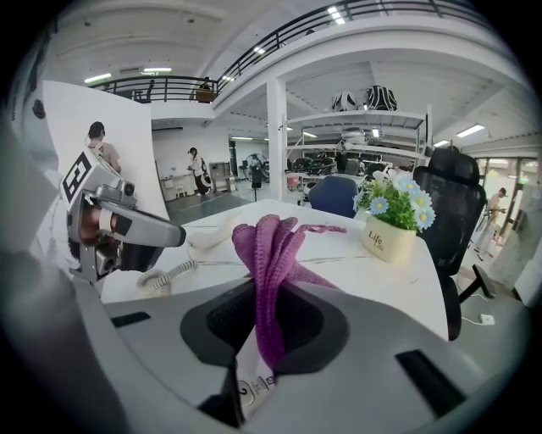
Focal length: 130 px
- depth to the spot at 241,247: 11.1 cm
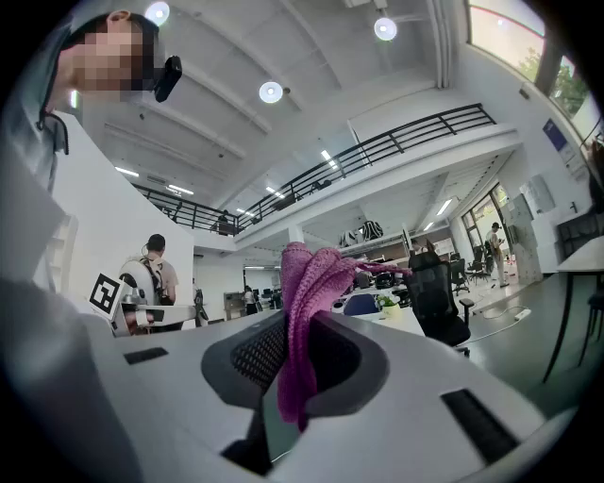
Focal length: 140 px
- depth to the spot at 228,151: 462.9 cm
